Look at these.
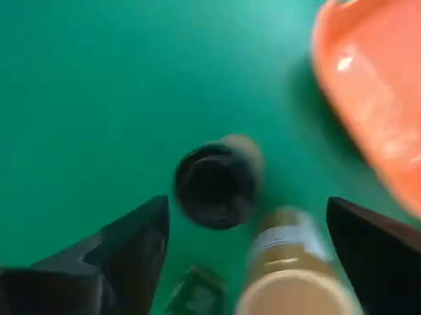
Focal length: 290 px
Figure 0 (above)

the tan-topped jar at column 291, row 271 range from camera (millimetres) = 135
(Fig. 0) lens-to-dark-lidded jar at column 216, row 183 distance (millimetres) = 137
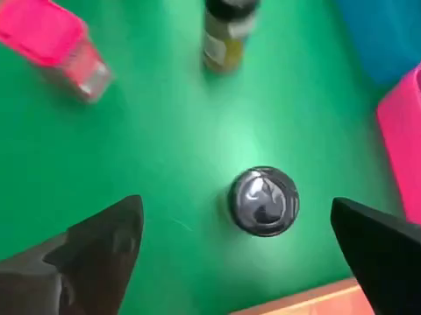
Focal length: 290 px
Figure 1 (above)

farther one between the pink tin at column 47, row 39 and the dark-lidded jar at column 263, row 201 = pink tin
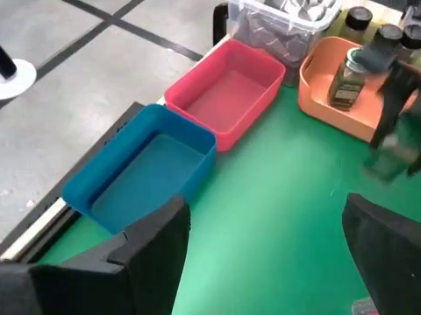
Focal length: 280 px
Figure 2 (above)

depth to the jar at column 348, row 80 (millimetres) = 445
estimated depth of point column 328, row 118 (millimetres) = 477
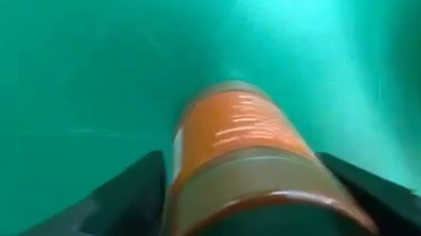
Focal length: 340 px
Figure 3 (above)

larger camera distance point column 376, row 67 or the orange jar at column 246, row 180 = point column 376, row 67
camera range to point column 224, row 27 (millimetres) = 131
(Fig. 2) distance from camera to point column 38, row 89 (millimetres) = 1810
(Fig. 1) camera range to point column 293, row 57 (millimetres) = 315
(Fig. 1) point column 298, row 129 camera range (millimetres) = 299
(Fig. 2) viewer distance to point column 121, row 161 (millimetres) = 451
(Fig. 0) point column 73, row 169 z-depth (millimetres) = 277
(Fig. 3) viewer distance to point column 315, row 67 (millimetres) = 139
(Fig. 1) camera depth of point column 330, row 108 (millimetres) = 305
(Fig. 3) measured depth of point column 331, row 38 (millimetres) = 135
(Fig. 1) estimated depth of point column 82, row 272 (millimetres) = 64
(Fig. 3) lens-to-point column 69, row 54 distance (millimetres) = 132
